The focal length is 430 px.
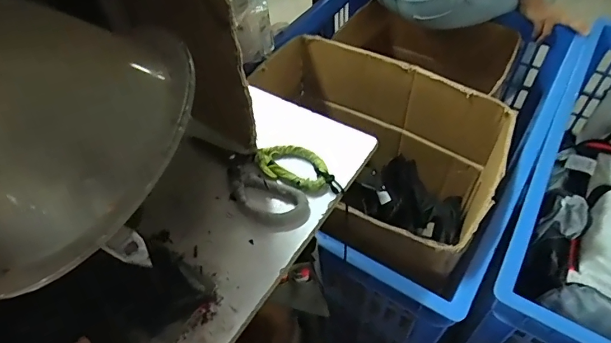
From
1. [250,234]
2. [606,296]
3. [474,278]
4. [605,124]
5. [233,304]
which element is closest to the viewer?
[233,304]

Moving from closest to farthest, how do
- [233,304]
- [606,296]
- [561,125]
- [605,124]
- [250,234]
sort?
1. [233,304]
2. [250,234]
3. [606,296]
4. [561,125]
5. [605,124]

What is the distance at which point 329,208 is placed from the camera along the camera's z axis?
18.95 inches

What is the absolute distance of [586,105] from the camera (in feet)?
3.81

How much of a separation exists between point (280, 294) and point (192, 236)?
267 millimetres

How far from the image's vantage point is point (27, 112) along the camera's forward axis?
0.838ft

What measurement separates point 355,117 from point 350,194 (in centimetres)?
23.7

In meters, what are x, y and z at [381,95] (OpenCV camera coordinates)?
(0.170, -0.171, 0.958)

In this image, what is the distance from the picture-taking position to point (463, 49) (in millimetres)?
1189

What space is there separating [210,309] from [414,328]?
440 millimetres

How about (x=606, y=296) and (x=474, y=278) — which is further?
(x=606, y=296)

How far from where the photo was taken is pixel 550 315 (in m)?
0.59

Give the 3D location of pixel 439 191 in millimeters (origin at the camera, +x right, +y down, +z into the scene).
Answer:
(329, 49, 1044)

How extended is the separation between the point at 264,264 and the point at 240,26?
695 mm

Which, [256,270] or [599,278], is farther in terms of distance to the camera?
[599,278]

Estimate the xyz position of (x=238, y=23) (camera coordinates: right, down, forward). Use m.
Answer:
(-0.155, -0.343, 0.987)

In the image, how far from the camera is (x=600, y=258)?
0.85 metres

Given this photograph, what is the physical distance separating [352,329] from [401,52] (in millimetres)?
817

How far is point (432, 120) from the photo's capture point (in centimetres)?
92.6

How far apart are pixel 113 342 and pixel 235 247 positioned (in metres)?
0.14

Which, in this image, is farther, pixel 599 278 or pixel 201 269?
pixel 599 278

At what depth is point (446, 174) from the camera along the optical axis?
3.278 feet

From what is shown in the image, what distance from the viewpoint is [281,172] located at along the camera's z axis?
19.79 inches
